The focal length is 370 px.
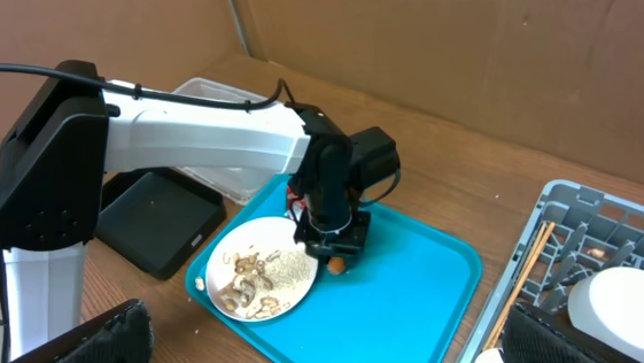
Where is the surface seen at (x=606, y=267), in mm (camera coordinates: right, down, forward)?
(403, 121, 516)

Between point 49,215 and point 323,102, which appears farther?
point 323,102

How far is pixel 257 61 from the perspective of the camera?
42.86 inches

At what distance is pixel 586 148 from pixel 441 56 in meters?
0.304

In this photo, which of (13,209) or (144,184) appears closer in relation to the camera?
(13,209)

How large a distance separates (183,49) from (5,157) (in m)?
0.818

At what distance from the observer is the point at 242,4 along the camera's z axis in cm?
98.8

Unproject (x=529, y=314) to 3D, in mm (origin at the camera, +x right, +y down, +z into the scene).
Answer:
(47, 30, 83)

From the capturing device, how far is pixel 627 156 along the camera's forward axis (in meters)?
0.609

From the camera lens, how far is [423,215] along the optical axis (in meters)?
0.650

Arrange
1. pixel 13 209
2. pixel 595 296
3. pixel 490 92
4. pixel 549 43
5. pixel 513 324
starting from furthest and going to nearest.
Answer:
pixel 490 92 → pixel 549 43 → pixel 595 296 → pixel 13 209 → pixel 513 324

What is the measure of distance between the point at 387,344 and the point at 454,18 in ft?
1.779

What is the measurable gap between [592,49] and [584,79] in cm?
4.9

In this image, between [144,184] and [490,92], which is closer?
[490,92]

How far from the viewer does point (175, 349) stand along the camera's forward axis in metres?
0.558

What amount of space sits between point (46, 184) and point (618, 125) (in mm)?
748

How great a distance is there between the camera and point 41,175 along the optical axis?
25.4 centimetres

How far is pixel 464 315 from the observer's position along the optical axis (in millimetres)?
522

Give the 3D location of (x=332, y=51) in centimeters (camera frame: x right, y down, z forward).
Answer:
(2.5, -31.0, 88.7)

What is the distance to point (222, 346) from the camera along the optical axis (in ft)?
1.802

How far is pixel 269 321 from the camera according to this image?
1.845ft

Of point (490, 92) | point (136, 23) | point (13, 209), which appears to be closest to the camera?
point (13, 209)

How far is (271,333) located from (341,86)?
0.621 metres
